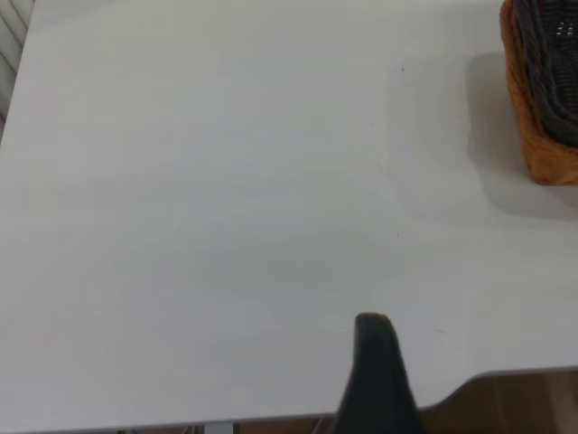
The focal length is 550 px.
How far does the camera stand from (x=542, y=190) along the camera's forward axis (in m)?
0.539

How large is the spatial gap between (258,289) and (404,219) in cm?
15.4

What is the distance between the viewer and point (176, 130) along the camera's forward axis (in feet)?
1.915

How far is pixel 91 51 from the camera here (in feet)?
2.089

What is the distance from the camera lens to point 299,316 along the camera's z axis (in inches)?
19.21

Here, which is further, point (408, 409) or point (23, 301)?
point (23, 301)

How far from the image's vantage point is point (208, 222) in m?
0.533

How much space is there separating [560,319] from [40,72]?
589 millimetres

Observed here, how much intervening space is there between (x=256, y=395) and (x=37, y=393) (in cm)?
18.2

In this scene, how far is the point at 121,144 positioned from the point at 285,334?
0.266 m

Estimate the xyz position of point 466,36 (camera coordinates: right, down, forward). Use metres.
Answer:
(0.194, -0.212, 0.634)

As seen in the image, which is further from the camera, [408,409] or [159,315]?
[159,315]

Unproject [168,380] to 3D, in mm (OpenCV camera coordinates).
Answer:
(-106, 131, 466)

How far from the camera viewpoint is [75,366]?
47.3cm

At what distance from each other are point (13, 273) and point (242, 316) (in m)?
0.217

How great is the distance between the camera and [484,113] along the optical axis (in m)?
0.584

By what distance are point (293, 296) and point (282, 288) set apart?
12 mm

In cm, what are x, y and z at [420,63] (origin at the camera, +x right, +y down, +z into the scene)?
(13.9, -17.7, 61.7)

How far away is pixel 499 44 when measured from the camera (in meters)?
0.627

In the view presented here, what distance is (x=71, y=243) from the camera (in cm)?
52.6

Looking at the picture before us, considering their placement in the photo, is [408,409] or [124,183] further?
[124,183]
